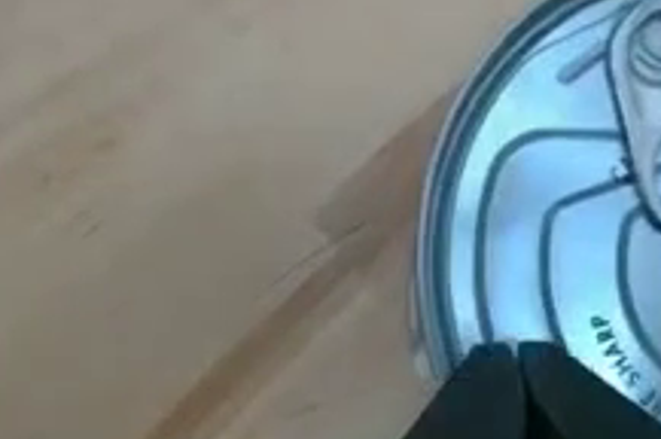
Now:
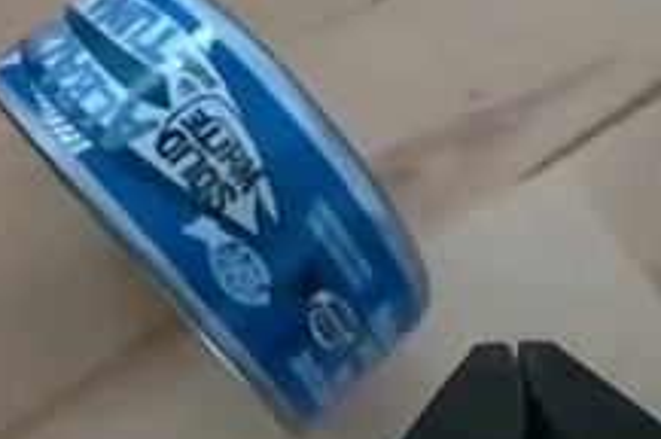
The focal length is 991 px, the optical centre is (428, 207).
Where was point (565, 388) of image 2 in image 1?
on the gripper
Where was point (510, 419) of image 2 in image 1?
on the gripper
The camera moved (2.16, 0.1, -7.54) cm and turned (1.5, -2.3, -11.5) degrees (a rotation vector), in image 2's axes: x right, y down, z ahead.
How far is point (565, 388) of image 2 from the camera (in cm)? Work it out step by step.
In image 1: it moves with the camera, so can't triangulate
Depth by eye ≈ 9.2 cm
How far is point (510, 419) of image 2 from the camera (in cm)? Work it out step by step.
In image 1: it moves with the camera, so can't triangulate
Depth by eye ≈ 8.4 cm
